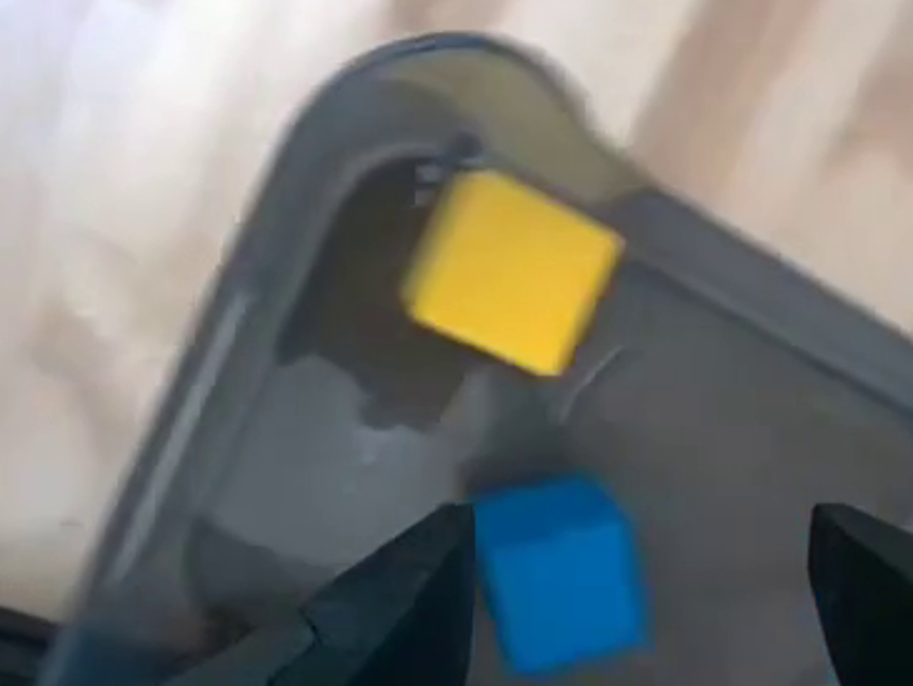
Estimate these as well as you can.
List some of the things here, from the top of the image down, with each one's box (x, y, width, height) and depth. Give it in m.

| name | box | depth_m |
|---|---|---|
| yellow cube | [405, 170, 215, 206] | 0.151 |
| blue cube | [475, 478, 173, 195] | 0.169 |

